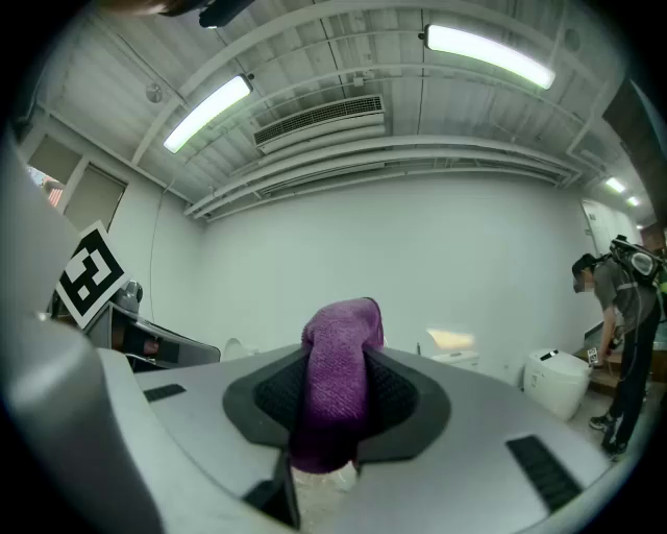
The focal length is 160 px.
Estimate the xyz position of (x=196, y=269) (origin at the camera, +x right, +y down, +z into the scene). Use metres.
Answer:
(-2.563, 0.042, 2.310)

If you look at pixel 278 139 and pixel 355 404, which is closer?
pixel 355 404

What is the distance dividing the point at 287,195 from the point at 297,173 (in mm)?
424

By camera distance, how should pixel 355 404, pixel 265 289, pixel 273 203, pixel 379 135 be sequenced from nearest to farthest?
pixel 355 404
pixel 379 135
pixel 265 289
pixel 273 203

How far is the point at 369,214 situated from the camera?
1.72m

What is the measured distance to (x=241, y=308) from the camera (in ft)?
6.11

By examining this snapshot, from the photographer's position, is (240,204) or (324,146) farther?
(240,204)

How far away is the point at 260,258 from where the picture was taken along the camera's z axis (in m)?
1.98

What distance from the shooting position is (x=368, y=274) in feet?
5.10

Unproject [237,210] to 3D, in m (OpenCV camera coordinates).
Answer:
(-1.655, -0.944, 2.268)

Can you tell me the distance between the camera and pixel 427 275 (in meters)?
1.40

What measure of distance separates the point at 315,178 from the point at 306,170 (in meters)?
0.26

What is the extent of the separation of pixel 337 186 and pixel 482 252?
1.81 m

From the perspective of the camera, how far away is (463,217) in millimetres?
1418

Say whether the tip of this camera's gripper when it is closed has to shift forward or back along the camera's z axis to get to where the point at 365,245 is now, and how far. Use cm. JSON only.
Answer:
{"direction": "forward", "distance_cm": 153.1}

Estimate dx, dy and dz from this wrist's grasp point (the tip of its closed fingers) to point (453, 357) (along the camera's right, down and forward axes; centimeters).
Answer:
(84.8, 59.7, 78.9)

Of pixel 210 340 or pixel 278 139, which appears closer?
pixel 278 139

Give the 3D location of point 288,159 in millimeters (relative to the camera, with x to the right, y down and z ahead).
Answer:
(-543, -1195, 1502)

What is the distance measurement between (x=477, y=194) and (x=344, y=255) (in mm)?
1789

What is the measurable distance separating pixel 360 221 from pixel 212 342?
8.835ft

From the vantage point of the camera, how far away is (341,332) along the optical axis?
0.317 feet

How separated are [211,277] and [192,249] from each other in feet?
2.52

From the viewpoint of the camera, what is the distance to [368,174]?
5.708ft

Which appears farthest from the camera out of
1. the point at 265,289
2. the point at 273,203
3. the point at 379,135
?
the point at 273,203

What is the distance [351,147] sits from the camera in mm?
1354

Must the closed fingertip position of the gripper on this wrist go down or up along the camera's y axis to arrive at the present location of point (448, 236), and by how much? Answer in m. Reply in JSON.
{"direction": "up", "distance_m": 0.375}

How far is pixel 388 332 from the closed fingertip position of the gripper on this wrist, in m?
1.46
